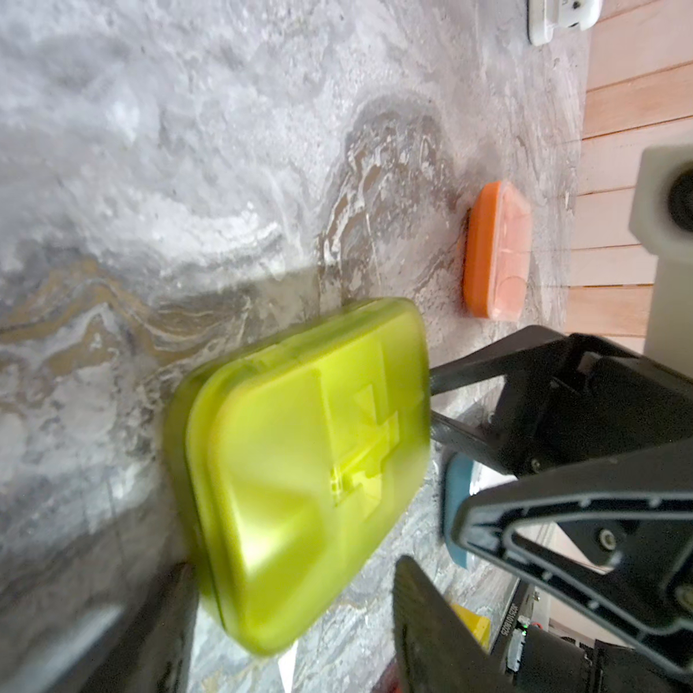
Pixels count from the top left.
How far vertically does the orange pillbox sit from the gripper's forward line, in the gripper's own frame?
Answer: 0.043 meters up
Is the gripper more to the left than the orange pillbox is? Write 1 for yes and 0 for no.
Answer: 1
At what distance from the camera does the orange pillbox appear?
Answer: 0.200 meters
